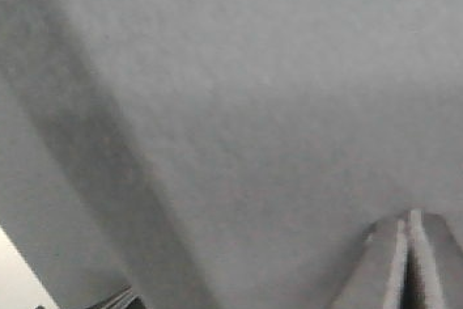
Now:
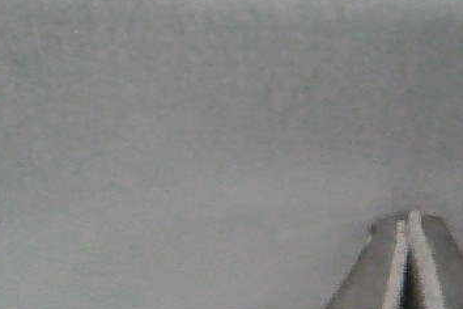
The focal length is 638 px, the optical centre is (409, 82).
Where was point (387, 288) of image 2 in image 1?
on the gripper
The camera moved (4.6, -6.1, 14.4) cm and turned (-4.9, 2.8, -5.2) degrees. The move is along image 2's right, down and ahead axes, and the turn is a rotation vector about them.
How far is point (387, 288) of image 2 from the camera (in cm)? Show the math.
Same point in image 1: it moves with the camera, so can't triangulate
Depth by eye ≈ 8.7 cm
